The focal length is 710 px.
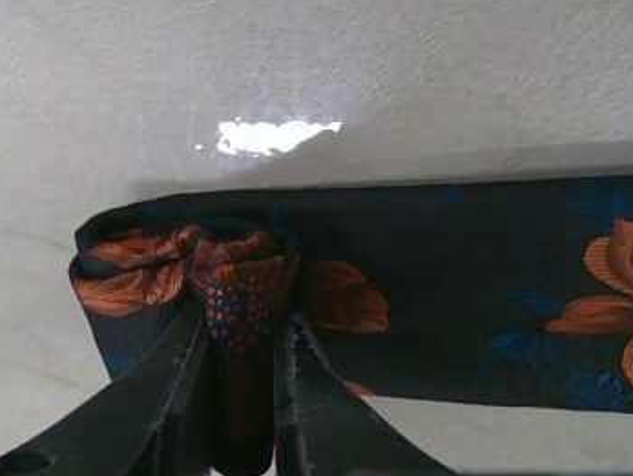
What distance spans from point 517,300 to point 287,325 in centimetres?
4.7

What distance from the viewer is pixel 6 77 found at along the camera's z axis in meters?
0.167

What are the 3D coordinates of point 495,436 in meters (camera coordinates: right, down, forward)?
(0.042, 0.047, 0.171)

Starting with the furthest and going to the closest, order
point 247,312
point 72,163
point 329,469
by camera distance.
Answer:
point 72,163 → point 247,312 → point 329,469

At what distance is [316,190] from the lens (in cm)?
15.4

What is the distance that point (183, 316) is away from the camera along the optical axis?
13.5 centimetres

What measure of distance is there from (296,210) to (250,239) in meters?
0.026

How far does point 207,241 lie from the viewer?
0.432 ft

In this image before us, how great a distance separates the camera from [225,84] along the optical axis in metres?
0.152

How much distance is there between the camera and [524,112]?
13.8 cm

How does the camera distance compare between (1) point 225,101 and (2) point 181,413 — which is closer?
(2) point 181,413

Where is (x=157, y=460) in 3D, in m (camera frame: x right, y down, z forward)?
(-0.017, 0.024, 0.076)

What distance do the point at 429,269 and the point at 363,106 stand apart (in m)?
0.036

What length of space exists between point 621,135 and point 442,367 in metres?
0.060

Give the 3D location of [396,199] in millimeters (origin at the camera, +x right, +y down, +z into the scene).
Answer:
(16, -8, 146)

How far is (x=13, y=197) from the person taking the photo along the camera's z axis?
18.1 cm

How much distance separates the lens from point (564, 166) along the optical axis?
0.140 meters

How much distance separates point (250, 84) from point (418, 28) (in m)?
0.037

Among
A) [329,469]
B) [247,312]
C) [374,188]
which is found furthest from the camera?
[374,188]

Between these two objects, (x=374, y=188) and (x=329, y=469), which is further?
(x=374, y=188)

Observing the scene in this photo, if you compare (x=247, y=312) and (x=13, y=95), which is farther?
(x=13, y=95)

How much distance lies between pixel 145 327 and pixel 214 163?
40mm

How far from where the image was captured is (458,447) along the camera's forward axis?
0.573 feet
